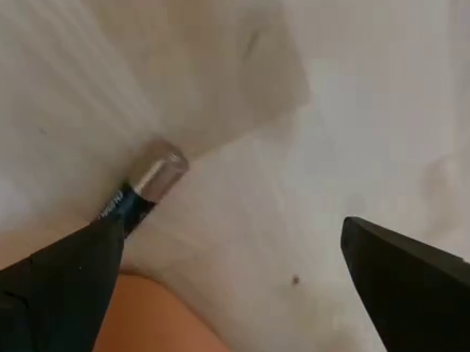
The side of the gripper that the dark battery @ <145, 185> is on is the left.
